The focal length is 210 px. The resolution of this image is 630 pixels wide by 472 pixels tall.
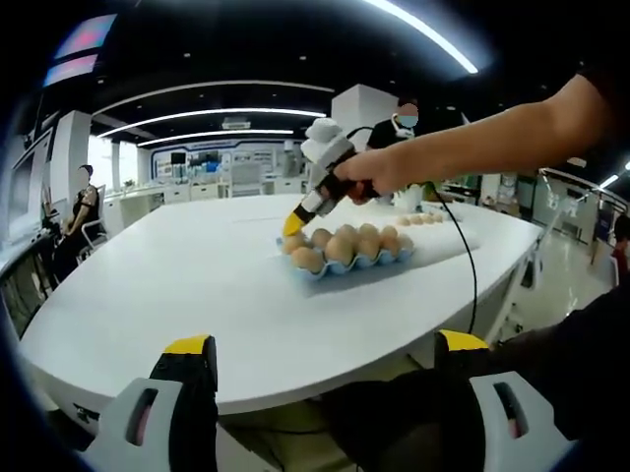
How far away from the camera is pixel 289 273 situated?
0.345 m

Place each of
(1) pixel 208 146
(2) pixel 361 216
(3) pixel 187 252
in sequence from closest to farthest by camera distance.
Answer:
(3) pixel 187 252
(2) pixel 361 216
(1) pixel 208 146

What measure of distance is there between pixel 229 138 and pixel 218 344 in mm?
7486

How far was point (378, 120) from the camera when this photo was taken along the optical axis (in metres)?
3.219

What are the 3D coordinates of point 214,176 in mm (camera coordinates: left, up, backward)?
(1562, 907, -2634)

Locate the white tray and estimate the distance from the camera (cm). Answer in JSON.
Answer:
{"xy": [443, 244], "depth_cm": 43.2}

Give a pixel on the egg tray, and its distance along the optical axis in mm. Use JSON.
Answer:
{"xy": [345, 264], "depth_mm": 315}

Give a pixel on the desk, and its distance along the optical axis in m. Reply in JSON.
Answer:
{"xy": [197, 295], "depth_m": 0.260}

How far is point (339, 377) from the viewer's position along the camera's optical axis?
0.552 feet

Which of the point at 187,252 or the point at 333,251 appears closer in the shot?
the point at 333,251

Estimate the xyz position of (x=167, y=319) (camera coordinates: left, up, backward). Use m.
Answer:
(0.199, -0.102, -0.200)

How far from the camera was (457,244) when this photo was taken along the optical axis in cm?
46.2

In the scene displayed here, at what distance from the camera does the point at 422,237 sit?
17.02 inches

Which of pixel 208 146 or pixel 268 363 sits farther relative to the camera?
pixel 208 146

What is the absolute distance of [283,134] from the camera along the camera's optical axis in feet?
21.397

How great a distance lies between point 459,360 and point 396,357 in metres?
0.156

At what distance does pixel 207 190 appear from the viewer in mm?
2400

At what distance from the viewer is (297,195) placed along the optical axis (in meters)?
1.211

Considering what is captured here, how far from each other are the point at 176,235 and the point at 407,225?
2.098ft

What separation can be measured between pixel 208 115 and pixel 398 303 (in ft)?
21.670
